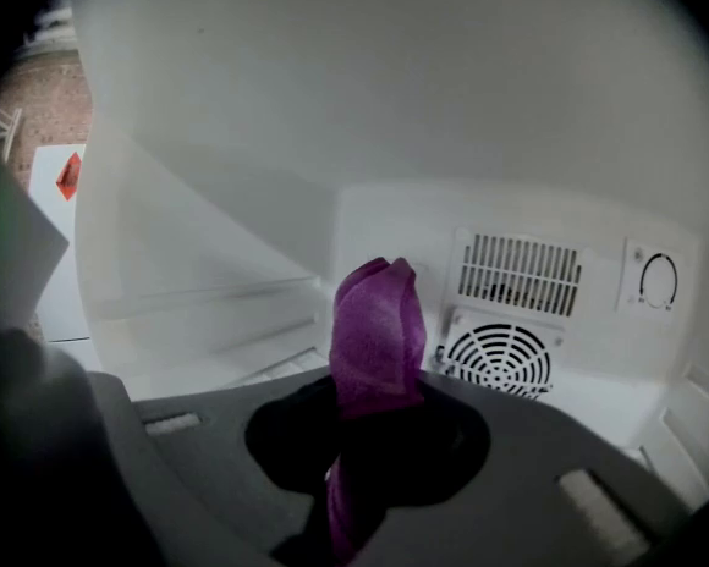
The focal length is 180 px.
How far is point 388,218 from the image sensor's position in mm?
139

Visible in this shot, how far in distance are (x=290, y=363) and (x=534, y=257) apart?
23.1 centimetres

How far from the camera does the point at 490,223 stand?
0.10m

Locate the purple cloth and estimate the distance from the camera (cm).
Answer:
(372, 335), 9.3 cm

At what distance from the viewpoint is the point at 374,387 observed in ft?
0.27

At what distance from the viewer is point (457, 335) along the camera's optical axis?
115 mm

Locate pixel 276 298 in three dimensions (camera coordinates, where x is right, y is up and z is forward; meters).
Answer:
(-0.071, -0.014, 0.162)

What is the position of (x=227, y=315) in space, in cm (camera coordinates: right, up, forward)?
(-10.0, -2.6, 13.1)

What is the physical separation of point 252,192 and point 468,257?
0.533ft

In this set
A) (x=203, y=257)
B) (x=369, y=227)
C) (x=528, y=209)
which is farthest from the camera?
(x=369, y=227)

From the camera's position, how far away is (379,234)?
145 mm

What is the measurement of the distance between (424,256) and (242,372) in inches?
7.18

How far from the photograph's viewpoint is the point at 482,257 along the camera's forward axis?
0.348 feet

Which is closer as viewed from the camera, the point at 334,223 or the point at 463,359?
the point at 463,359

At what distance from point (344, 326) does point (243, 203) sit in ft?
0.37

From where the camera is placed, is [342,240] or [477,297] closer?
[477,297]

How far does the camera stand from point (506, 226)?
93 millimetres

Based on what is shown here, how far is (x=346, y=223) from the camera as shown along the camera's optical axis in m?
0.16
